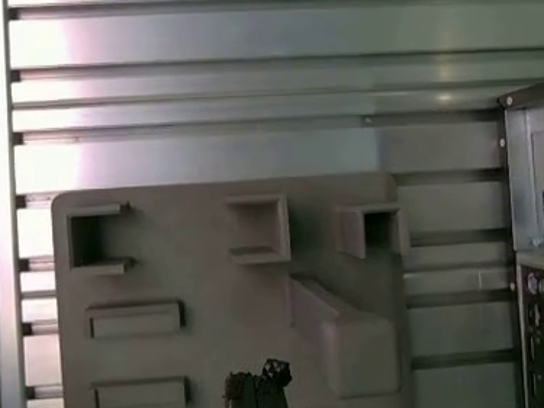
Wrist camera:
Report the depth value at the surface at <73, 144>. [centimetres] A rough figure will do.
35 cm
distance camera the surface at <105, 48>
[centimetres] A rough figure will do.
35 cm
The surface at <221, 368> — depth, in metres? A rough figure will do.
0.36 m
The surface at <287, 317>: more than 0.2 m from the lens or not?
yes
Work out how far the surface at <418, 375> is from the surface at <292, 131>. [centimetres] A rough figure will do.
18 cm
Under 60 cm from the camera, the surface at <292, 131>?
yes
